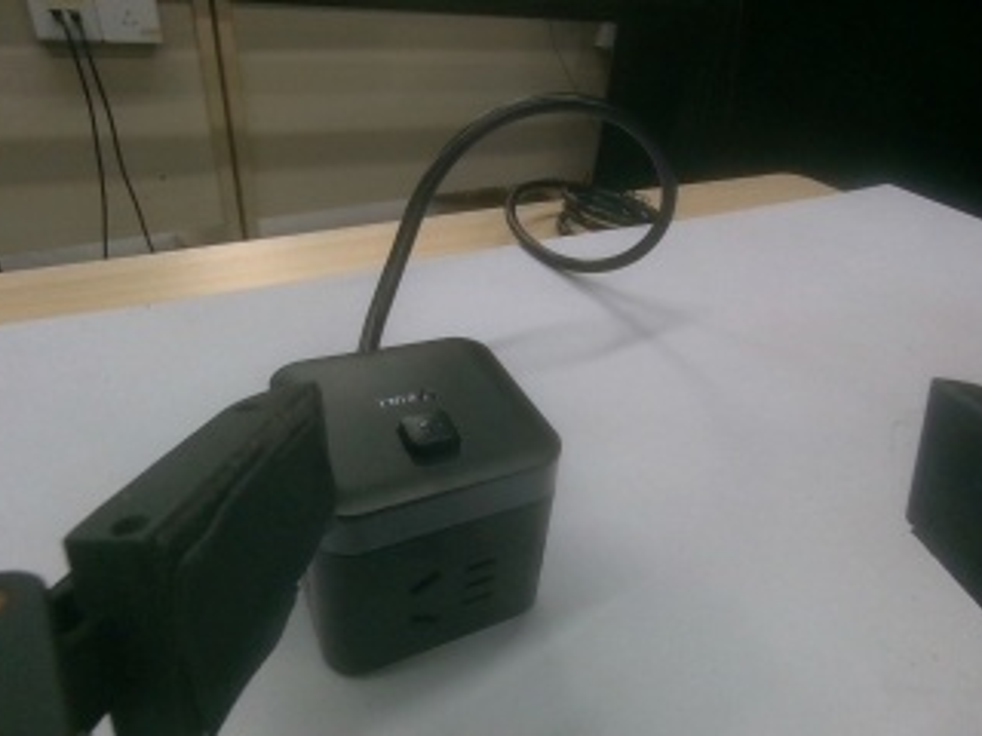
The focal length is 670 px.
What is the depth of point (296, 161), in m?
1.37
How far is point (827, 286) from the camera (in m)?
0.40
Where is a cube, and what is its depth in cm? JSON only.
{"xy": [428, 492], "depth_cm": 14.3}
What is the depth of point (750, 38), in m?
1.33
